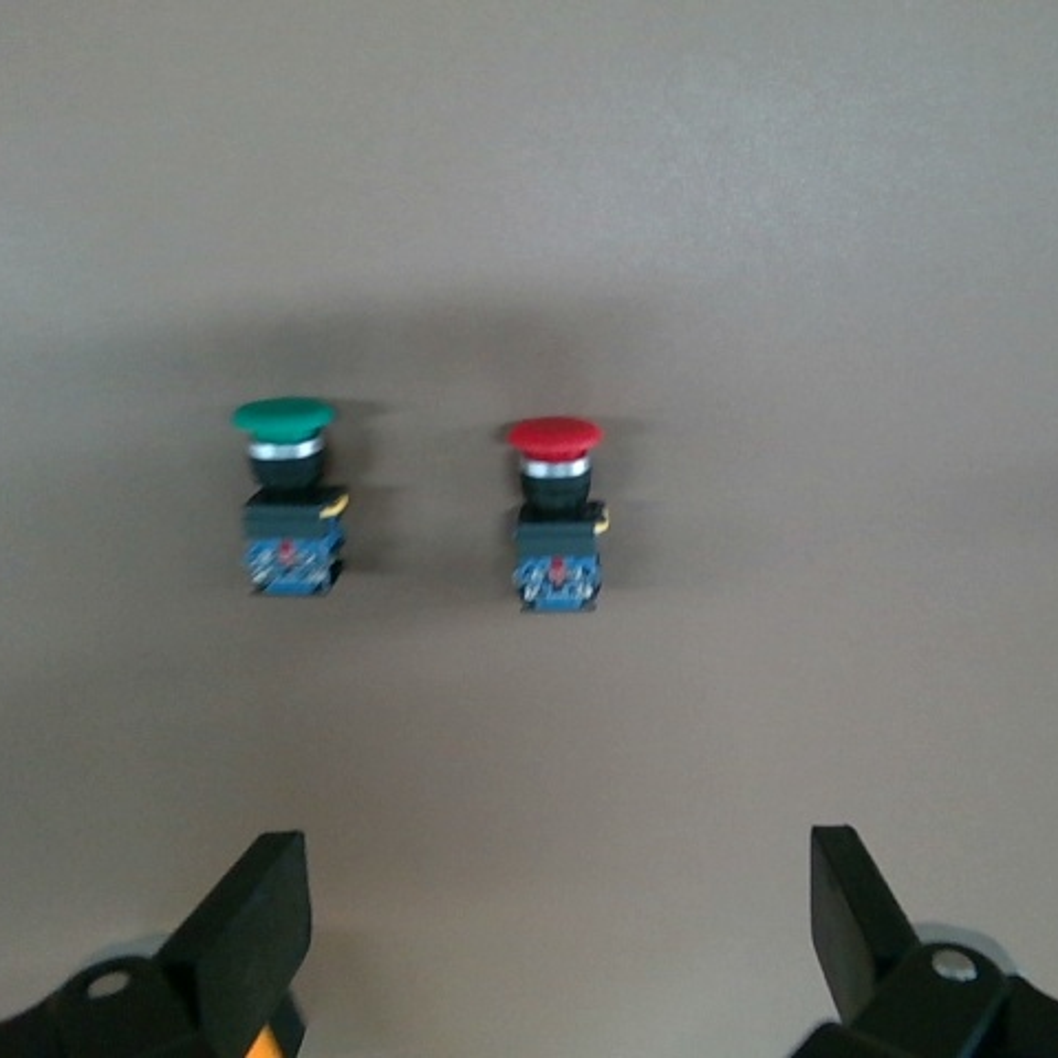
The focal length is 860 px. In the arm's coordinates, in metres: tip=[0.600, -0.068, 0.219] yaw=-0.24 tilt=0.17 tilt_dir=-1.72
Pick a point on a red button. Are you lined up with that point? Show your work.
Red button: pixel (558, 514)
Spot straight below the gripper: (576, 539)
Offset right in the image: about -0.007 m
Offset up in the image: about 0.009 m
Image right, in the arm's axes = (cos(yaw), sin(yaw)) = (cos(-0.24), sin(-0.24)) = (0.971, -0.238)
Image up, in the arm's axes = (-sin(yaw), cos(yaw)) = (0.238, 0.971)
Move = offset right * image right + offset up * image up = -0.007 * (0.971, -0.238) + 0.009 * (0.238, 0.971) = (-0.005, 0.010) m
Target = tip + move = (0.600, -0.068) + (-0.005, 0.010) = (0.595, -0.058) m
Length of the move = sqrt((-0.005)^2 + 0.010^2) = 0.011 m
Lined up (within 0.02 m)? 0.011 < 0.02, so yes
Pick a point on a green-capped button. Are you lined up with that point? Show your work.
Green-capped button: pixel (289, 497)
Spot straight below the gripper: (576, 539)
Offset right in the image: about -0.119 m
Offset up in the image: about 0.018 m
Image right, in the arm's axes = (cos(yaw), sin(yaw)) = (cos(-0.24), sin(-0.24)) = (0.971, -0.238)
Image up, in the arm's axes = (-sin(yaw), cos(yaw)) = (0.238, 0.971)
Move = offset right * image right + offset up * image up = -0.119 * (0.971, -0.238) + 0.018 * (0.238, 0.971) = (-0.111, 0.046) m
Target = tip + move = (0.600, -0.068) + (-0.111, 0.046) = (0.489, -0.022) m
Length of the move = sqrt((-0.111)^2 + 0.046^2) = 0.120 m
Lined up (within 0.02 m)? 0.120 >= 0.02, so no
